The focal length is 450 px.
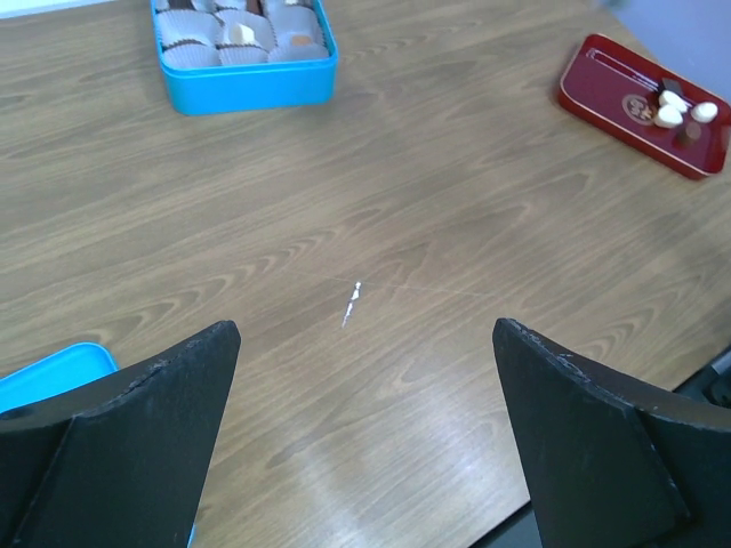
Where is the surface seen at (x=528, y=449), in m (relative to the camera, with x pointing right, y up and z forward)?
(0.043, -0.046, 0.119)

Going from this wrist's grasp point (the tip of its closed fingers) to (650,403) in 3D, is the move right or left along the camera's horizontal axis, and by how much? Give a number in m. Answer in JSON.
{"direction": "right", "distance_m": 0.051}

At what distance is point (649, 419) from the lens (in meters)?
0.068

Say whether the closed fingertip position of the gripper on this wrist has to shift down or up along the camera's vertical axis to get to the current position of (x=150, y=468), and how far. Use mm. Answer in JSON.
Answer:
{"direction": "down", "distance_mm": 21}

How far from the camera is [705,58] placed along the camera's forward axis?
2.247 feet

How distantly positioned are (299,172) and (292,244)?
0.088 meters

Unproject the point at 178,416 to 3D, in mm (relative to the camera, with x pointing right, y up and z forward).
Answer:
(-44, -32, 103)

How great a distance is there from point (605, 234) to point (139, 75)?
56.7 centimetres

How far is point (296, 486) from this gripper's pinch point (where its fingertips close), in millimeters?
265

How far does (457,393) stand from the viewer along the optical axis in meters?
0.414

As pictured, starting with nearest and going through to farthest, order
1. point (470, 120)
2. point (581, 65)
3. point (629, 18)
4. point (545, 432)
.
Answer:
point (545, 432) < point (470, 120) < point (581, 65) < point (629, 18)

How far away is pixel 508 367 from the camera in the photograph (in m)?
0.134

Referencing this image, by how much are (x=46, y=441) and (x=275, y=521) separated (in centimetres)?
33.3

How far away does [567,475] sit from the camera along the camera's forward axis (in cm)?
9.6

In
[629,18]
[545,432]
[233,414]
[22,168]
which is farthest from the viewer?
[629,18]

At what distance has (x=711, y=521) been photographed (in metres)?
0.060

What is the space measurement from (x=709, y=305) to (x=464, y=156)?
1.088ft

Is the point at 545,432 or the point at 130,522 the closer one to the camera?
the point at 130,522

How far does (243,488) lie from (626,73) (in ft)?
2.414

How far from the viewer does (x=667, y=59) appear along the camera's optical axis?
0.726 metres

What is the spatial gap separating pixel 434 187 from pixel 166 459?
45.0 cm

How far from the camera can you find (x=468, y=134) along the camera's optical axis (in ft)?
1.804

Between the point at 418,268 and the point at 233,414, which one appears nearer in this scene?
the point at 233,414

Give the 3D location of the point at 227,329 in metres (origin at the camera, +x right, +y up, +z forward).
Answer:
(-0.044, -0.016, 0.139)

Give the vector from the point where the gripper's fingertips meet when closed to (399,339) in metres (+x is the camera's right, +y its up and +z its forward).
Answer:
(0.030, -0.042, 0.276)

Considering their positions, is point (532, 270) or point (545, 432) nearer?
point (545, 432)

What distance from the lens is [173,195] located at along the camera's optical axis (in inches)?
17.49
